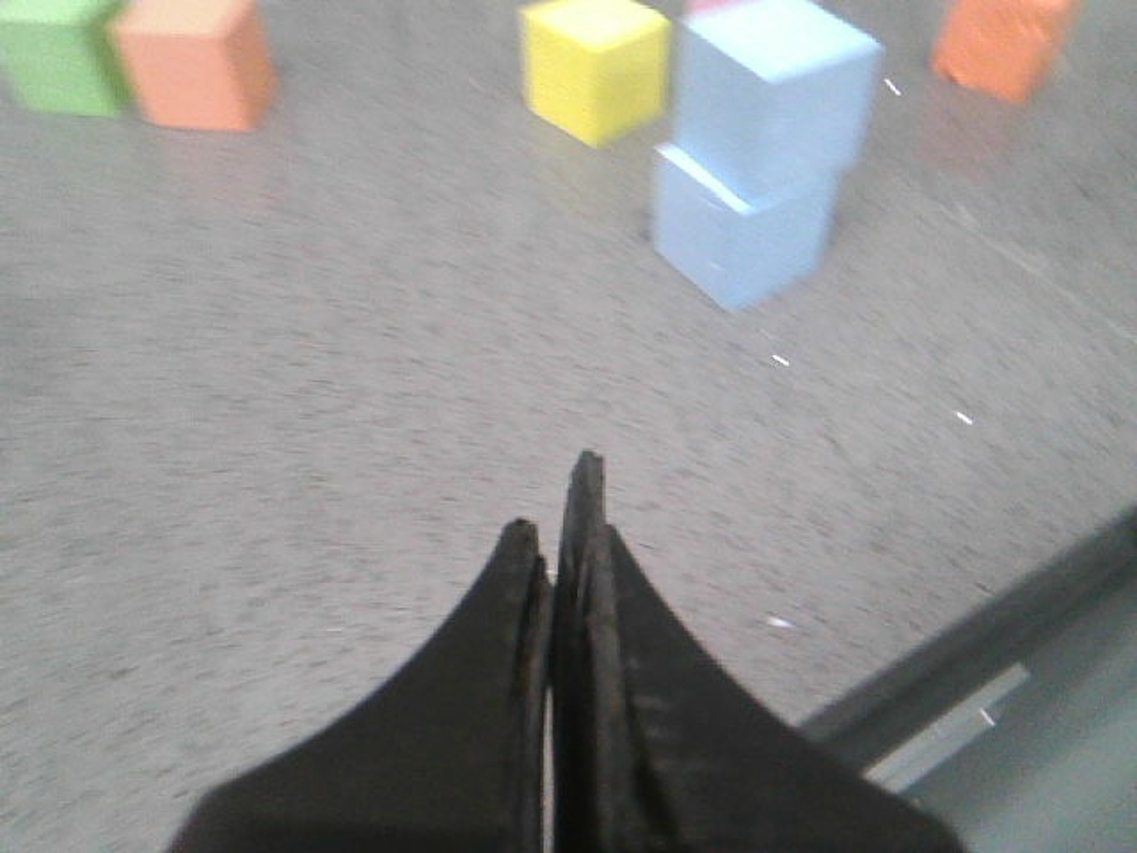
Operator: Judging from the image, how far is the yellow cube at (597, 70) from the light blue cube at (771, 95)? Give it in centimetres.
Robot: 17.3 cm
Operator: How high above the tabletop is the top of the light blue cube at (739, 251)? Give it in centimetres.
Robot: 5.9 cm
